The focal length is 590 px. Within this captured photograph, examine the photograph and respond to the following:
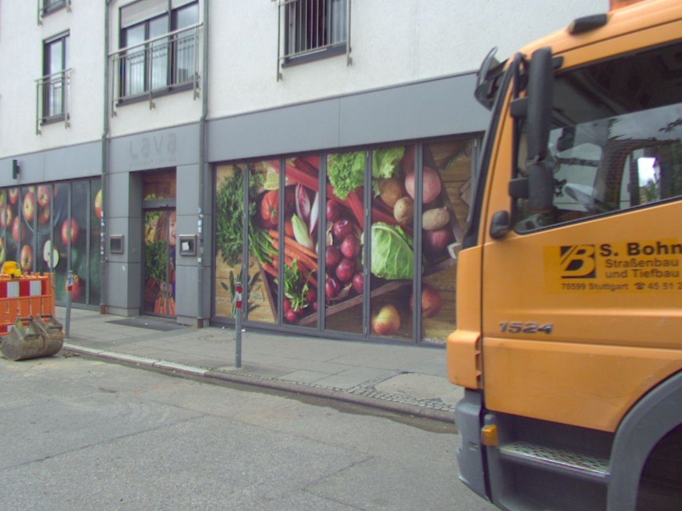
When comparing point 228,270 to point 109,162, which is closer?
point 228,270

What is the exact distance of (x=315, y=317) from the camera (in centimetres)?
968

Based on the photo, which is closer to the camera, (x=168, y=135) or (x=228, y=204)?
(x=228, y=204)

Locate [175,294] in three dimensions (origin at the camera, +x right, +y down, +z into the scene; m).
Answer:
(-3.29, 0.75, 11.33)

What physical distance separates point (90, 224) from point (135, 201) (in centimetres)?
170

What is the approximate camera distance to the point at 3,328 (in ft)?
29.8

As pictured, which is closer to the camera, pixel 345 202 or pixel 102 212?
pixel 345 202

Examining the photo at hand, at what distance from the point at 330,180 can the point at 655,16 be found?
23.3 feet

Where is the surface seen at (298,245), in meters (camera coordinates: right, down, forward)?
(-0.73, -0.17, 9.84)

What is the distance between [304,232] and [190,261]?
2.71m

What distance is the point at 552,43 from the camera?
8.91 ft

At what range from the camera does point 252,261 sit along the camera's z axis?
10379 mm

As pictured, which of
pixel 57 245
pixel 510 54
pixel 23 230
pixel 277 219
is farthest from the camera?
pixel 23 230

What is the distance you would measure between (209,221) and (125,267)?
269 cm

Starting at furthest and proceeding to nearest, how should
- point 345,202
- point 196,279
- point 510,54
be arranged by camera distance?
point 196,279, point 345,202, point 510,54

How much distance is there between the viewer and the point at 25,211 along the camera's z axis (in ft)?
48.8

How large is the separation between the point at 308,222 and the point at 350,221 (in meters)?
0.81

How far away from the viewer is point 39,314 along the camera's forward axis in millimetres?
9775

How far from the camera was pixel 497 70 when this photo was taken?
2872mm

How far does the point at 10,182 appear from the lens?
15.0 m

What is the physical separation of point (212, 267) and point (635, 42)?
924 cm

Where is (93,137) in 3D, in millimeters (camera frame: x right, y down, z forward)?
(-5733, -2668, 12914)

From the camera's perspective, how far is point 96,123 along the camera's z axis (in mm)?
12836
